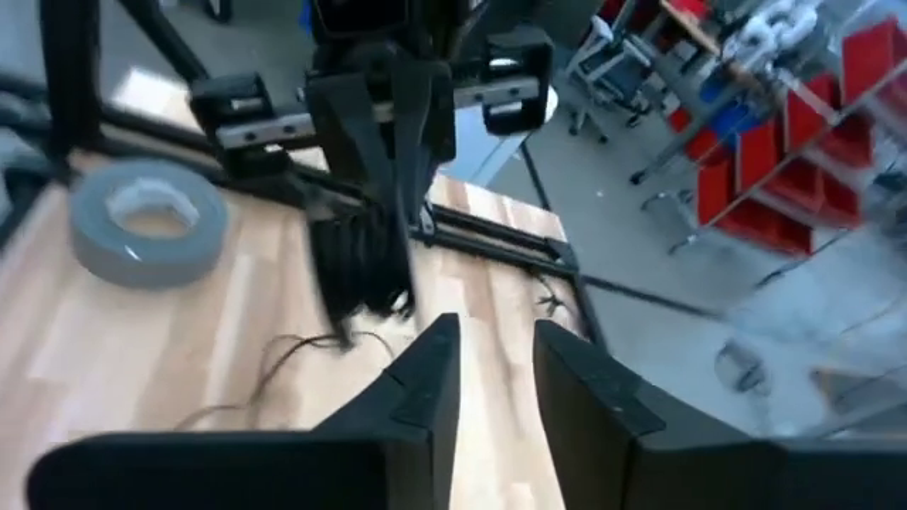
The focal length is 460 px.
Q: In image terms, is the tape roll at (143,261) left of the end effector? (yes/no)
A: yes
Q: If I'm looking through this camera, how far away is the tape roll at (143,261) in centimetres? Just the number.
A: 41.9
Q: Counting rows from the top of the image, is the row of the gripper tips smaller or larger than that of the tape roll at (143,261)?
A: larger
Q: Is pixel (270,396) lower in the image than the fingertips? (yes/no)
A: yes
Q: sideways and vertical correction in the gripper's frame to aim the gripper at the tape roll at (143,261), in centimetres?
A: left: 29.9, down: 9.5
